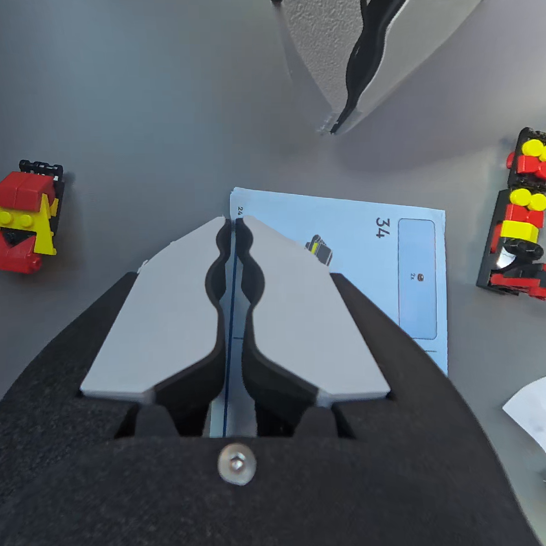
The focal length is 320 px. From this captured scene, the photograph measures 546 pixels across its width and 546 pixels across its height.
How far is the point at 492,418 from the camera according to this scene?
0.170 m

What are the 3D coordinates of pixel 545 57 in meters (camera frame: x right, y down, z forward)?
(0.135, -0.110, 0.168)

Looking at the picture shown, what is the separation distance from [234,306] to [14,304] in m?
0.097

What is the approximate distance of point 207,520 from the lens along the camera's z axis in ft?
0.151

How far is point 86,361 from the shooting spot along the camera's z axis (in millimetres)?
66

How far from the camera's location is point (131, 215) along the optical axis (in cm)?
13.5

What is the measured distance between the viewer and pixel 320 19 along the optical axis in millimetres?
85

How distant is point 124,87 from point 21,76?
1.83 inches

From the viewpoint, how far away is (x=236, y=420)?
148 mm

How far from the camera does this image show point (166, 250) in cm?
10.0

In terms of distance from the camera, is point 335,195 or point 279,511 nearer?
point 279,511

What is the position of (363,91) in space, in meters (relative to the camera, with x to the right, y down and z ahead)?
(0.029, -0.062, 0.106)

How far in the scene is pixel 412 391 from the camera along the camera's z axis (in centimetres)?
7.1

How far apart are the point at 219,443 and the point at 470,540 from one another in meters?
0.036

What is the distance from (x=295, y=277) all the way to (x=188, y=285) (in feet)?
0.102

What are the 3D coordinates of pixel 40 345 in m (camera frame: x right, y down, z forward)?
(-0.103, 0.031, 0.131)

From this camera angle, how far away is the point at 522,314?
0.561ft

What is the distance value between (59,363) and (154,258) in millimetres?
40

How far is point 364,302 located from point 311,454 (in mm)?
45
